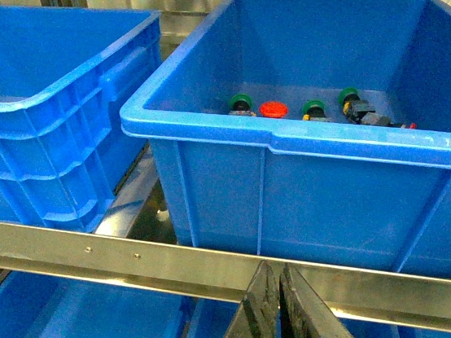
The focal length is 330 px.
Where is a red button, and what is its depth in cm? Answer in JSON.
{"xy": [271, 109], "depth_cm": 53.6}
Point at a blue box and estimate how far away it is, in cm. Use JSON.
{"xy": [79, 152], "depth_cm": 33.8}
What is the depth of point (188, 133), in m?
0.235
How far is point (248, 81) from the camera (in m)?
0.677
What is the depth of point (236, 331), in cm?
6.9
